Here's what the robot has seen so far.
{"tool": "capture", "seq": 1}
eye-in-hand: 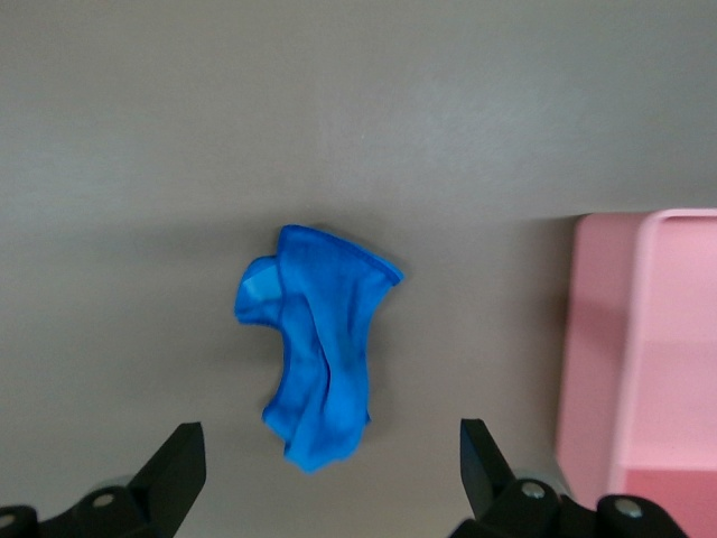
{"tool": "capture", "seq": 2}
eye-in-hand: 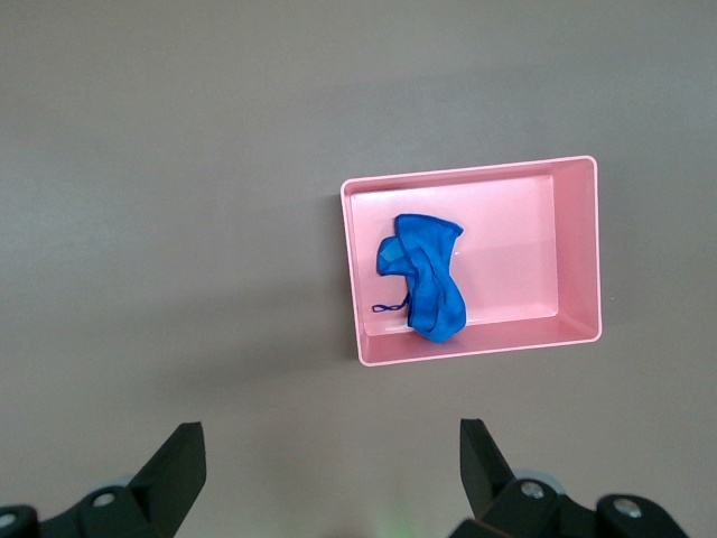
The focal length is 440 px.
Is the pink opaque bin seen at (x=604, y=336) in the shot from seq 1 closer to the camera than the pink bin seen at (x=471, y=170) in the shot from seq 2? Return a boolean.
true

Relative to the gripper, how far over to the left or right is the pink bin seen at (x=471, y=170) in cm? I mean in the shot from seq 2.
right by 15.2

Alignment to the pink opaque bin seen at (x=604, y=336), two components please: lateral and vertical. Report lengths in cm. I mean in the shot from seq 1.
right by 16.9, then up by 0.4

